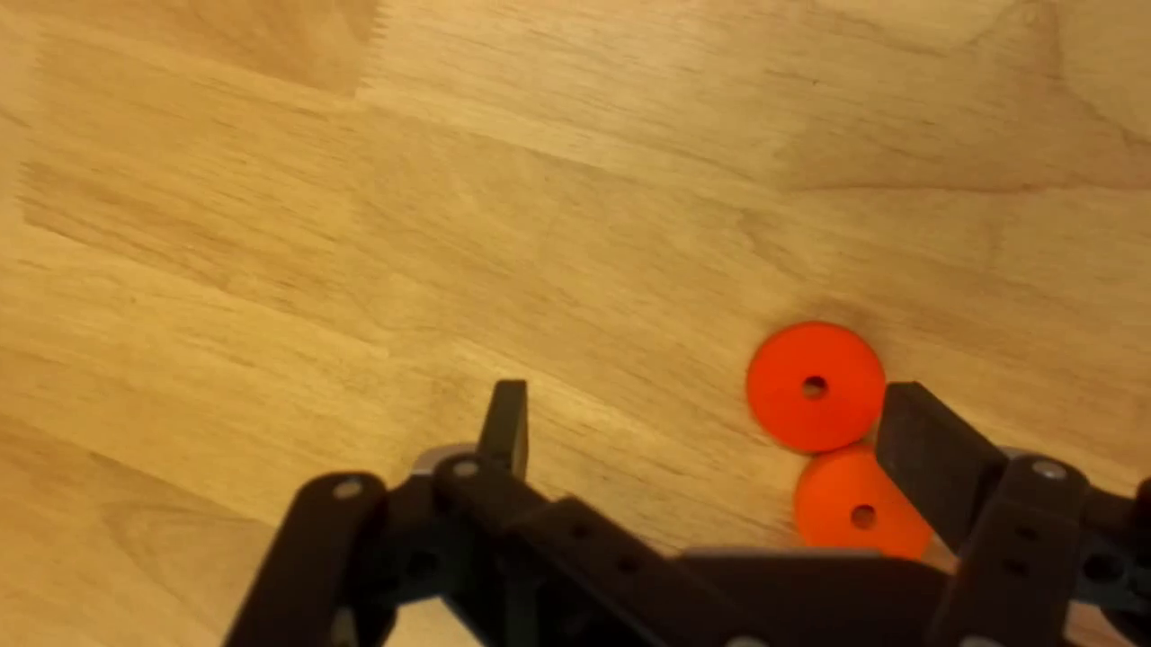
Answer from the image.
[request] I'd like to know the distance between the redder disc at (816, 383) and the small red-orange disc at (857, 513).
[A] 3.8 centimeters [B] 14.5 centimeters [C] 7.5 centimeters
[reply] [A]
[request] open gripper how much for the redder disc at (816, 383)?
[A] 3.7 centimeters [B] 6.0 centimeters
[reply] [A]
